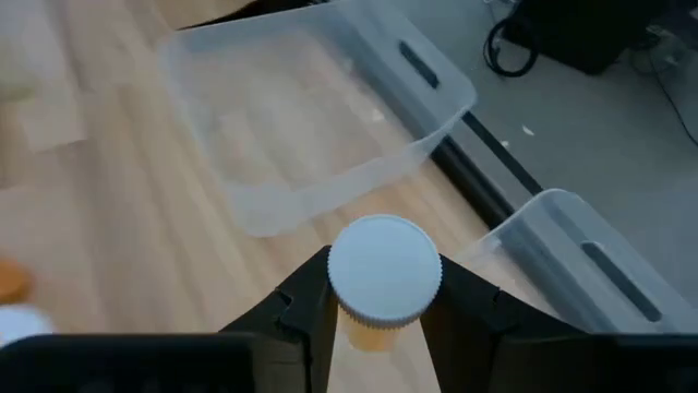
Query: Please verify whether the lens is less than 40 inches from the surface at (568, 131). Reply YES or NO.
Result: NO.
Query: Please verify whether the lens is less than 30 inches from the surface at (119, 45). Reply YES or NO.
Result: YES.
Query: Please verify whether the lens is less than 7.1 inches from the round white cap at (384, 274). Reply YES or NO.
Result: YES.
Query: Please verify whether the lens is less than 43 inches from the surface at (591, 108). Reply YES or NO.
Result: NO.
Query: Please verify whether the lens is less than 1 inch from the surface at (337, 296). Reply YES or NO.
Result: NO.
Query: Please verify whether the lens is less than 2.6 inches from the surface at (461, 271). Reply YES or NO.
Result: NO.
